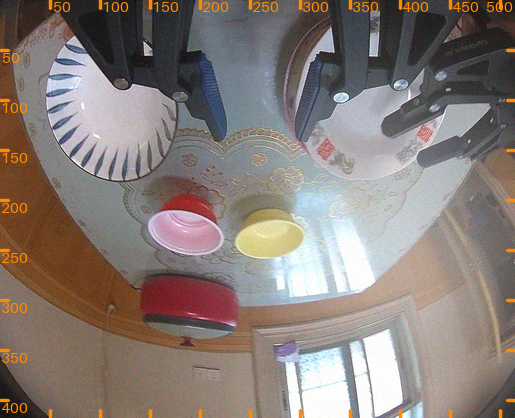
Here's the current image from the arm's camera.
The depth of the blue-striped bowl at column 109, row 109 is 17 centimeters.
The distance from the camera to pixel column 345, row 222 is 36 centimeters.
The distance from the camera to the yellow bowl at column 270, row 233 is 36 centimeters.
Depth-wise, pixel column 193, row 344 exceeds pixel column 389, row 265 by 50 centimeters.
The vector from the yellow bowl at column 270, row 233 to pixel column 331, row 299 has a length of 128 centimeters.
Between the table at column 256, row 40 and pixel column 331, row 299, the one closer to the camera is the table at column 256, row 40.
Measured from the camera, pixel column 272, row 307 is 130 centimeters away.
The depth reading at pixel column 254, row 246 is 36 centimeters.
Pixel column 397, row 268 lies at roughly 147 centimeters from the camera.
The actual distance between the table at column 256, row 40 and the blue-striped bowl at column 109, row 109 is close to 18 centimeters.
